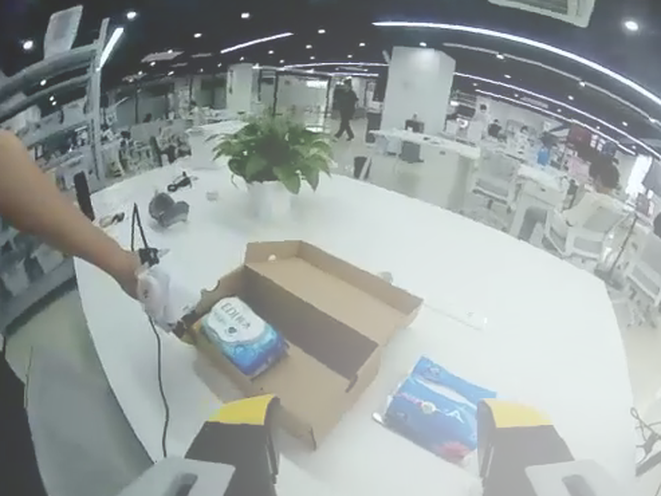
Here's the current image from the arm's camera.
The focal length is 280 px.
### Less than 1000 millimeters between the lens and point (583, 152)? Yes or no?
No

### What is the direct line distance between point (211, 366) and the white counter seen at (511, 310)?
I get 647 millimeters.

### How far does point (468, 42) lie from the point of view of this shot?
It's 3692 millimeters away.

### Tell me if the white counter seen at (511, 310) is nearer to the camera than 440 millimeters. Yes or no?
No

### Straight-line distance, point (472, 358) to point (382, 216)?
Around 610 millimeters.

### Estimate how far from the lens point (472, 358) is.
That's 438 millimeters.

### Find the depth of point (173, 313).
294 millimeters from the camera.

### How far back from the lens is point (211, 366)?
It's 408 millimeters away.

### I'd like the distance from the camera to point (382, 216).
958 millimeters.

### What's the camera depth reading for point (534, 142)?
Roughly 4424 millimeters from the viewpoint.

